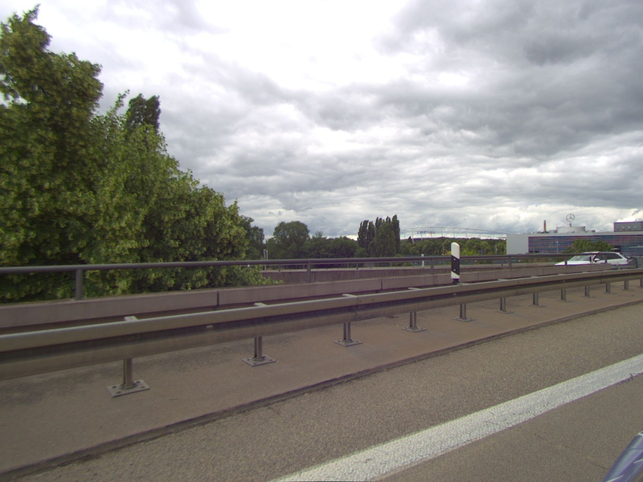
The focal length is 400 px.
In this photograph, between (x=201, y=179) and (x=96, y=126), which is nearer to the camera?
(x=96, y=126)

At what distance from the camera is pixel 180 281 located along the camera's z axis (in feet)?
25.6

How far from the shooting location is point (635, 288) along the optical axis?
1133 centimetres

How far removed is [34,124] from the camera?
7.18 m

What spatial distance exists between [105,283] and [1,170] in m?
2.55

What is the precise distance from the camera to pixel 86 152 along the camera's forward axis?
292 inches

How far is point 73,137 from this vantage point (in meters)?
7.29

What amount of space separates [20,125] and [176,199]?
289cm

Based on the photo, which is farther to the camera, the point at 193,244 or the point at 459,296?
the point at 193,244

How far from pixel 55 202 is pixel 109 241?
1.22 meters

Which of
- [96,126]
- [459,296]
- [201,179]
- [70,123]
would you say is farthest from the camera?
[201,179]

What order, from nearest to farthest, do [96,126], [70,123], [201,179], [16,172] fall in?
[16,172] < [70,123] < [96,126] < [201,179]

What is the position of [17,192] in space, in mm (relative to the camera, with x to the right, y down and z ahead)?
(-4866, -752, 6504)

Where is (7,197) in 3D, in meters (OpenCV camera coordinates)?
(-4.89, -0.65, 6.32)

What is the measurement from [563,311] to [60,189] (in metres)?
9.53

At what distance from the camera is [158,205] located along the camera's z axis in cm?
833

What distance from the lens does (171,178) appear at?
949cm

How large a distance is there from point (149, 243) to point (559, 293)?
9747 millimetres

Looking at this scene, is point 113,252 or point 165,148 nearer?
point 113,252

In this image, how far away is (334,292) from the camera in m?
6.27

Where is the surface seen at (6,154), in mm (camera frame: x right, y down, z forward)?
(-5186, -1383, 6677)

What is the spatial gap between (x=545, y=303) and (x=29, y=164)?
10.1m

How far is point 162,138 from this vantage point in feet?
29.8
